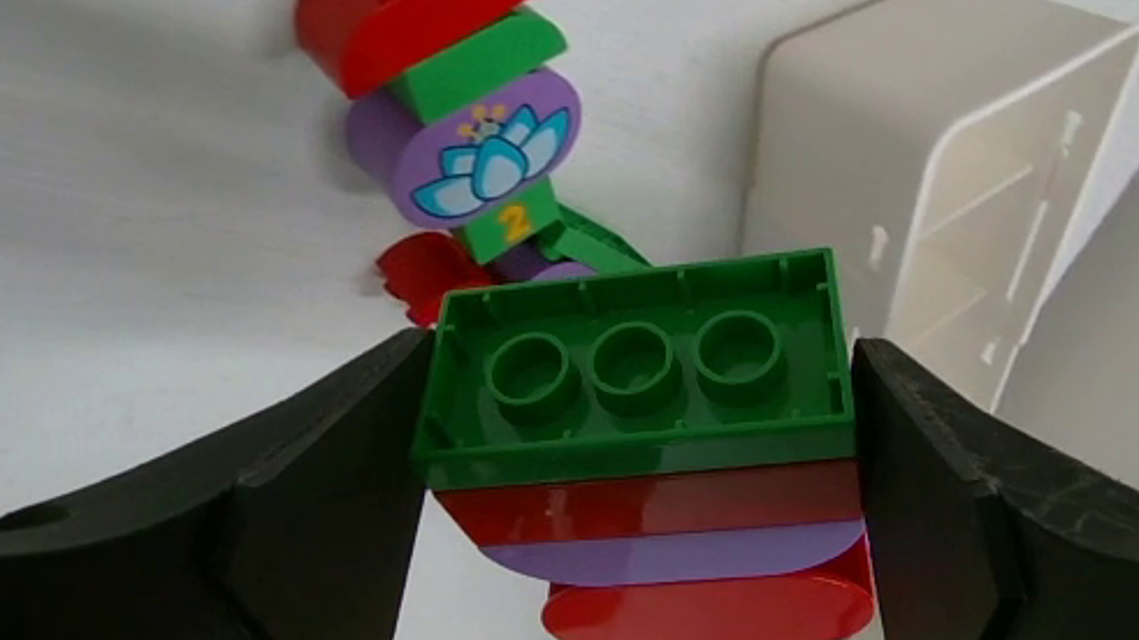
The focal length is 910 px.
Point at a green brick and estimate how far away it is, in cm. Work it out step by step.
Pixel: (706, 365)
Edge pixels: (428, 389), (844, 353)
Apparent size = √((844 - 428)² + (389 - 353)²) = 418 px
Physical size ≈ 6.1 cm
Distance = focal length × physical size / apparent size = 910 × 6.1 / 418 = 13.3 cm
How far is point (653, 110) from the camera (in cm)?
34.8
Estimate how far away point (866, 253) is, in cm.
35.4
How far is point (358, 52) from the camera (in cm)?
22.2
